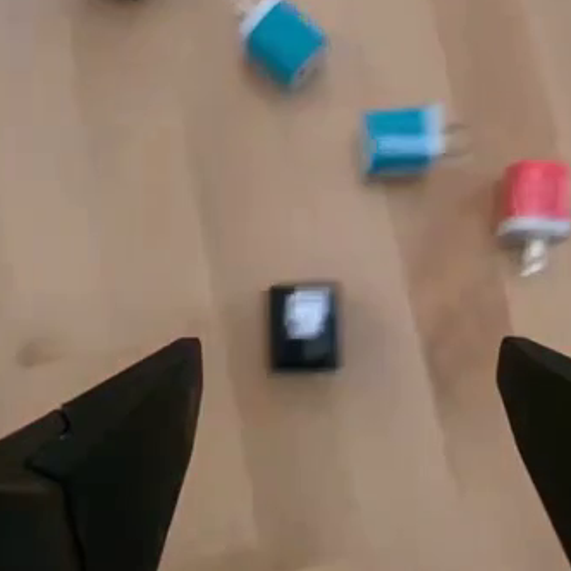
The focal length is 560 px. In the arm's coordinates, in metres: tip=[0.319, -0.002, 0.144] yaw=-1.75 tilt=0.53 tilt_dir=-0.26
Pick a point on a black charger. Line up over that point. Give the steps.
Black charger: at (306, 325)
Where the gripper would land: (318, 361)
Error right in the picture ~ -0.006 m
Error up in the picture ~ 0.014 m
Picture right, in the arm's axes = (cos(yaw), sin(yaw)) = (cos(-1.75), sin(-1.75)) = (-0.178, -0.984)
Picture up, in the arm's axes = (-sin(yaw), cos(yaw)) = (0.984, -0.178)
Move = error right * picture right + error up * picture up = -0.006 * (-0.178, -0.984) + 0.014 * (0.984, -0.178) = (0.015, 0.003) m
Target = tip + move = (0.319, -0.002) + (0.015, 0.003) = (0.334, 0.001) m
Length of the move = sqrt(0.015**2 + 0.003**2) = 0.015 m
Lined up to begin with (within 0.02 m)? 0.015 < 0.02, so yes
